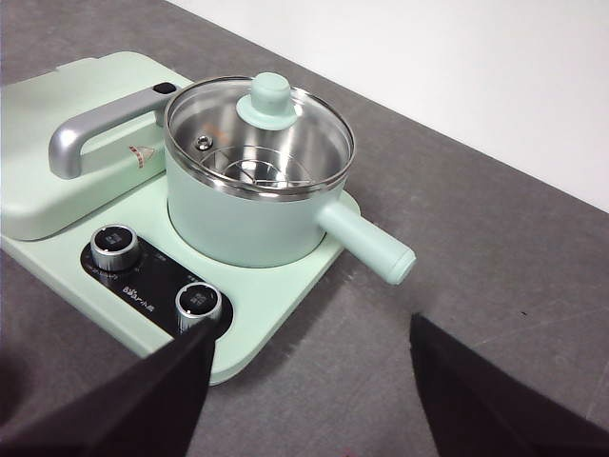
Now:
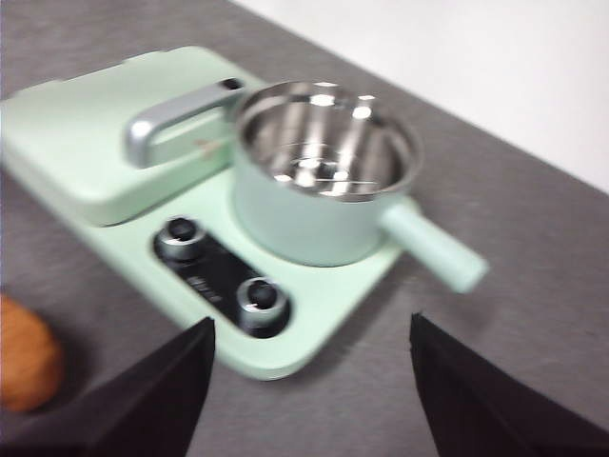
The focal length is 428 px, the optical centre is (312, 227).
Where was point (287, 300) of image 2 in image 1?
[228, 303]
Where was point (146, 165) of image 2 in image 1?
[77, 174]
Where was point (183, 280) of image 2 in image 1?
[114, 291]
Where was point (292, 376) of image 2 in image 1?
[234, 379]
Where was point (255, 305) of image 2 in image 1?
[191, 310]
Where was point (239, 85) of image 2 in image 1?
[170, 90]
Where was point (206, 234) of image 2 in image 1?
[139, 243]
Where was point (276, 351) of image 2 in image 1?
[216, 355]
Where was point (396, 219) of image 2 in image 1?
[332, 217]
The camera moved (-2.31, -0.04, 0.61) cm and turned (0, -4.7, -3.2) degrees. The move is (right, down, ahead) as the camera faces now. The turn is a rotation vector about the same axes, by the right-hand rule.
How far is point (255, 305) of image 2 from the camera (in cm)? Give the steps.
Match in image 1: (191, 310)
Lens distortion: small
Without the rotation = (191, 310) rotated by (0, 4.7, 3.2) degrees = (224, 303)
Disparity in x = 224 - 255 = -31 px
Pixels from centre = 224 - 312 = -88 px
Depth = (focal length * move right - pixels from centre * move ahead) / disparity = (428 * (-2.31) - (-88) * 0.61) / (-31) = (-988.68 - (-53.68)) / (-31) = -935 / (-31) = 30.2 cm
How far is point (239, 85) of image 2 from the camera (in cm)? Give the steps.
Match in image 1: (170, 90)
Lens distortion: small
Without the rotation = (170, 90) rotated by (0, 4.7, 3.2) degrees = (216, 87)
Disparity in x = 216 - 239 = -23 px
Pixels from centre = 216 - 312 = -96 px
Depth = (focal length * move right - pixels from centre * move ahead) / disparity = (428 * (-2.31) - (-96) * 0.61) / (-23) = (-988.68 - (-58.56)) / (-23) = -930.12 / (-23) = 40.4 cm
